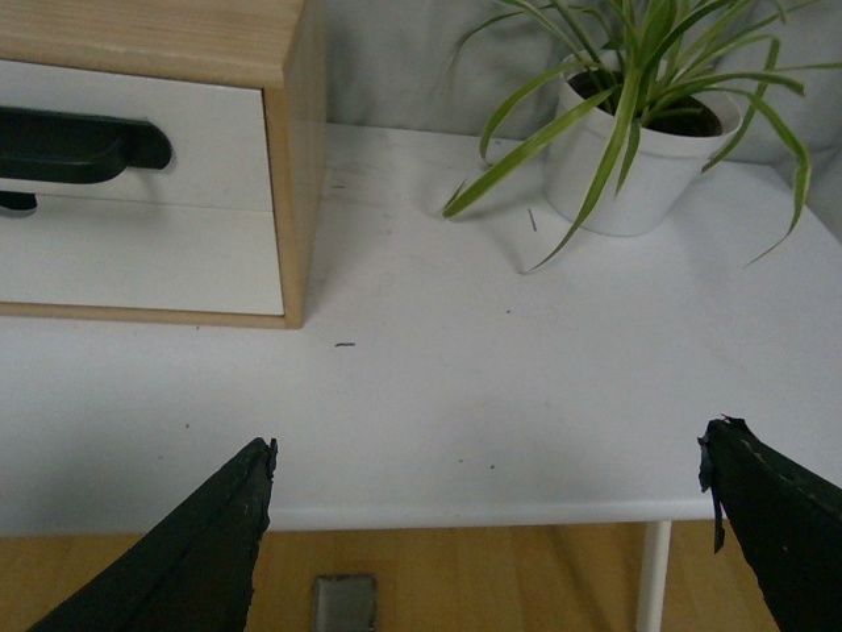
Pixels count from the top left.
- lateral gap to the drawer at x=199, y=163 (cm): 14 to the left
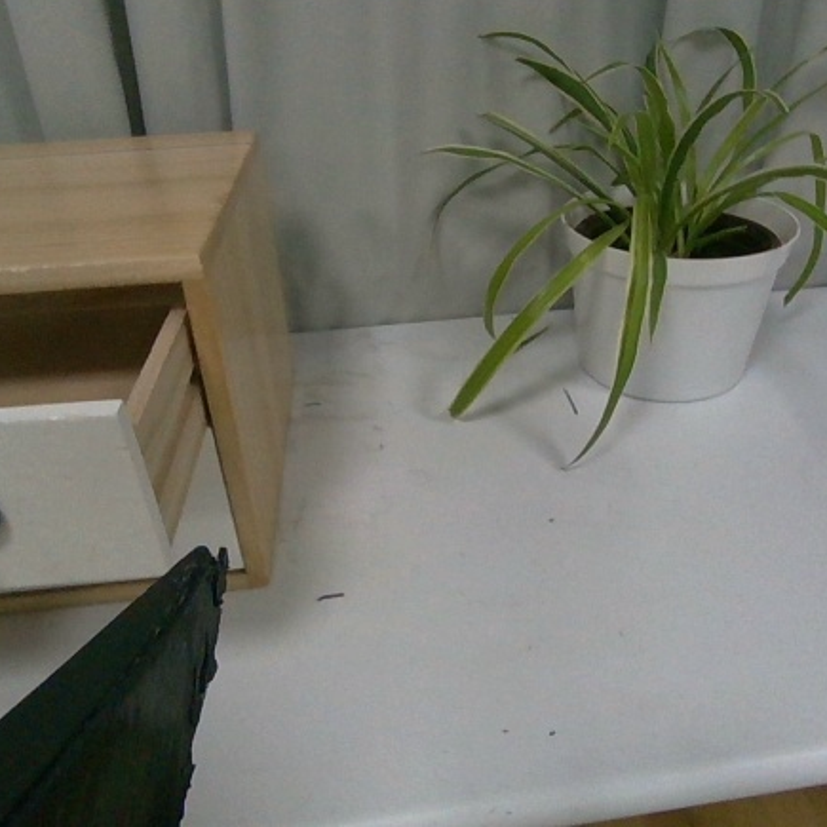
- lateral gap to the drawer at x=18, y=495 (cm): 16 to the left
